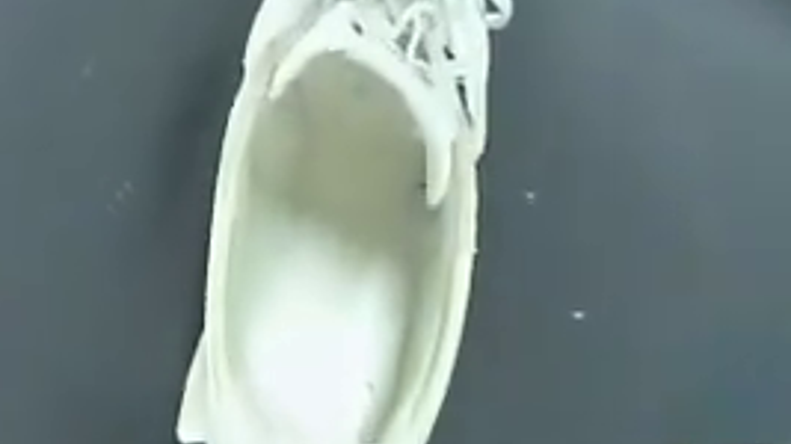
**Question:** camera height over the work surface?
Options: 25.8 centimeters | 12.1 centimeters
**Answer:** 25.8 centimeters

